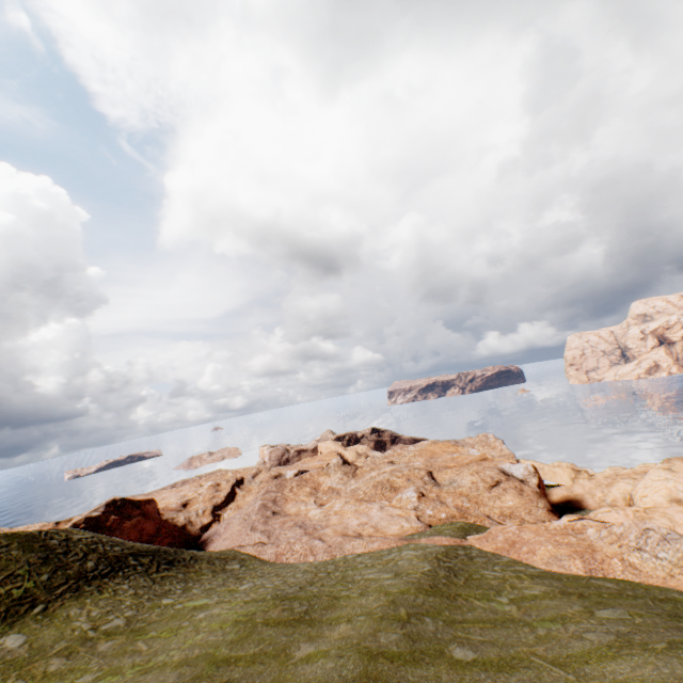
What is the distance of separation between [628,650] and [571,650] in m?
1.60

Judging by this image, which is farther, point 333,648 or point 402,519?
point 402,519

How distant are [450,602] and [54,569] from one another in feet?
77.8

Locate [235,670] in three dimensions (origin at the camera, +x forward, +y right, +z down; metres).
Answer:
(12.19, -3.79, 11.75)

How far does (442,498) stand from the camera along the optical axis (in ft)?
129

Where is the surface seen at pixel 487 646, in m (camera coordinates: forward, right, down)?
(12.34, 5.26, 11.01)

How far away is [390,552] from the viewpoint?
87.2 ft

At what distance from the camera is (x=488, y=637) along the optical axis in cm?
1292

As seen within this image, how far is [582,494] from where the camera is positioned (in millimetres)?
43531

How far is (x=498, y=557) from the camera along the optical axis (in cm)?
2323

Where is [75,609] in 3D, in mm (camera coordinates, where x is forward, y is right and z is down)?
(18812, -14668, 14785)

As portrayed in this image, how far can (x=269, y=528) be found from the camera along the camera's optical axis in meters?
38.4

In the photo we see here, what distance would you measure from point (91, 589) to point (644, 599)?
29.5 m

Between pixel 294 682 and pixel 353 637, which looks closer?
pixel 294 682

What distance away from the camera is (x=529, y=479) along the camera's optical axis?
40.5 metres

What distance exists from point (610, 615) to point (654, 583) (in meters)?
7.39

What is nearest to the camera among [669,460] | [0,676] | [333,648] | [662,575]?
[333,648]

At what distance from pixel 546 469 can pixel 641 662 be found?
2348 inches

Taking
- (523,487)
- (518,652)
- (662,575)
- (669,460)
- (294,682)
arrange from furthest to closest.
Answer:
(523,487)
(669,460)
(662,575)
(518,652)
(294,682)

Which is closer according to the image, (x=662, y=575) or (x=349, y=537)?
(x=662, y=575)

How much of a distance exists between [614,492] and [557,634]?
38.1 m

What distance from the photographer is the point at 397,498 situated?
3975cm

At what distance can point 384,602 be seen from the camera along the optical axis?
1645 cm
